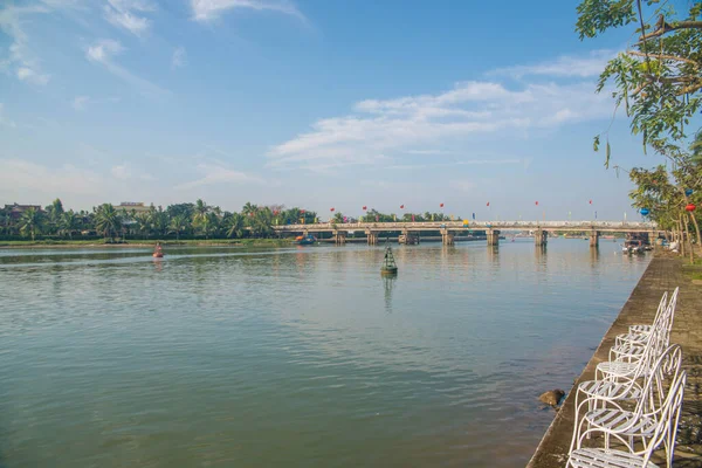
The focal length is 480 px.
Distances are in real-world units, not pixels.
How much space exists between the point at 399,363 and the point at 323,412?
4.77m

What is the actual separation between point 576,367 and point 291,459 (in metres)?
9.86

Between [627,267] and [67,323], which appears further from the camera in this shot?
[627,267]

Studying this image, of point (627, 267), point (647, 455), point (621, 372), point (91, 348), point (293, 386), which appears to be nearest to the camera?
point (647, 455)

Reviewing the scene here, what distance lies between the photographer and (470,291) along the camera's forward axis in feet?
115

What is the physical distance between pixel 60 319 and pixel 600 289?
35411 millimetres

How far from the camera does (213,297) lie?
32.2 metres

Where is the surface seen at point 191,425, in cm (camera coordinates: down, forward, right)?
(428, 1080, -357)

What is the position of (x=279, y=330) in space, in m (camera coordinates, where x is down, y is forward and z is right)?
(4.24, 21.22, -3.16)

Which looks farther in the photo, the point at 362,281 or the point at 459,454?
the point at 362,281

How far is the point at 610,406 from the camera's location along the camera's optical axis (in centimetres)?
901

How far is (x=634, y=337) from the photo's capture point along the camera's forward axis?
460 inches

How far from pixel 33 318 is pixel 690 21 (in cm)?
2873

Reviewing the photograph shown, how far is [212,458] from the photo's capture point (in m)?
9.30

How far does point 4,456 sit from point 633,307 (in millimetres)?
21664

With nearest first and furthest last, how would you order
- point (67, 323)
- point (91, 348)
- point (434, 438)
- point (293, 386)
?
point (434, 438) → point (293, 386) → point (91, 348) → point (67, 323)

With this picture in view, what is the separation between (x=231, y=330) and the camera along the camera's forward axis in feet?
70.0

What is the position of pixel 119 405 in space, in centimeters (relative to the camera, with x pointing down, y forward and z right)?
(432, 1216, -582)

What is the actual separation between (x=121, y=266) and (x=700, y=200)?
6215cm

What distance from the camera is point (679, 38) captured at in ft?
39.1

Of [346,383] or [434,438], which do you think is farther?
[346,383]

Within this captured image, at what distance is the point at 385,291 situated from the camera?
116 ft

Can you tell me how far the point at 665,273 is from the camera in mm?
36094
